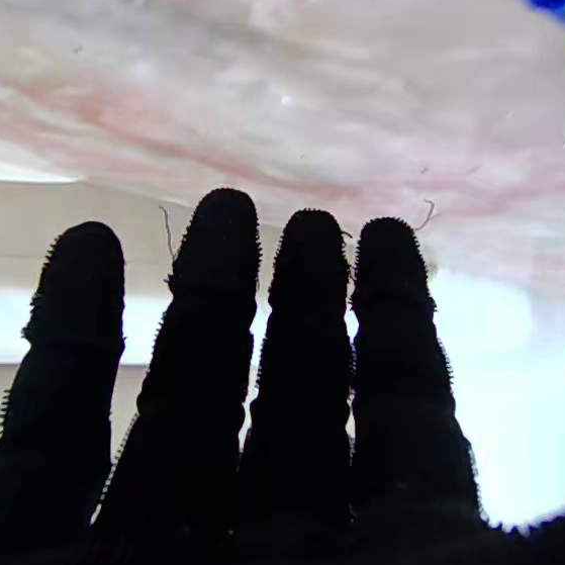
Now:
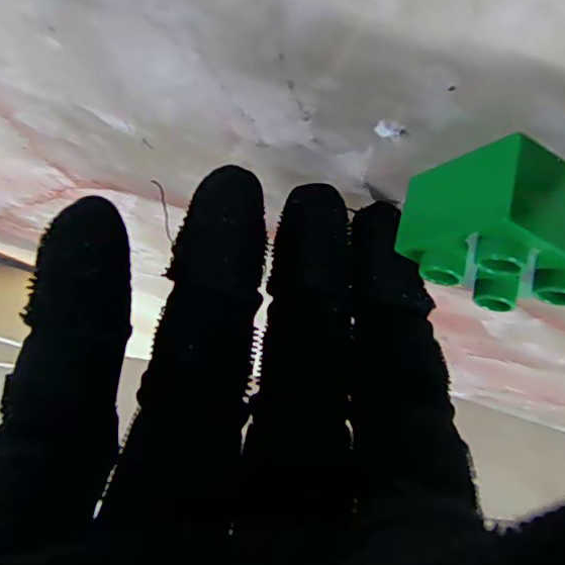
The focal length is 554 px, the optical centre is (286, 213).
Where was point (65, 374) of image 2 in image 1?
on the gripper
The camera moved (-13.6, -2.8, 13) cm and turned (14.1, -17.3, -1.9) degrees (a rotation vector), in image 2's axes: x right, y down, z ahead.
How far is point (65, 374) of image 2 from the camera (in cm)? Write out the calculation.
In image 1: it moves with the camera, so can't triangulate
Estimated depth ≈ 9.8 cm
